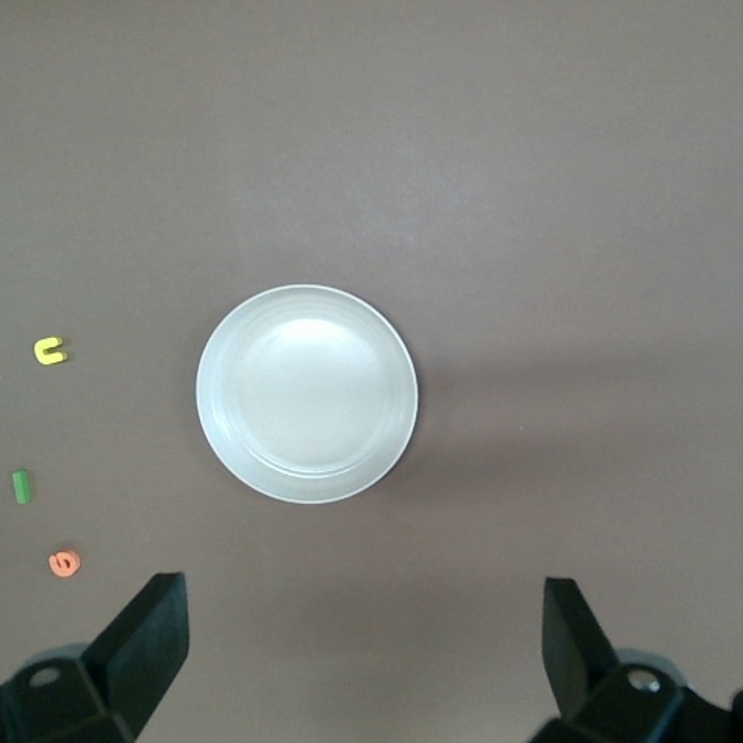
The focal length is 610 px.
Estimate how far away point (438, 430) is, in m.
0.565
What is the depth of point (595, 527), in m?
0.571
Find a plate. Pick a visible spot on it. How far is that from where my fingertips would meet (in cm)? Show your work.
Where the fingertips would meet: at (370, 590), depth ≈ 16.4 cm
Plate: at (307, 379), depth ≈ 55.9 cm
Ahead = object depth − fingertip depth = 55.9 − 16.4 = 39.5 cm
Right of the fingertips ≈ -8.4 cm
Down from the fingertips ≈ -5.1 cm
Total distance = √(ahead² + right² + down²) = √(39.5² + (-8.4)² + (-5.1)²) = 40.7 cm
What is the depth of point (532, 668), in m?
0.590
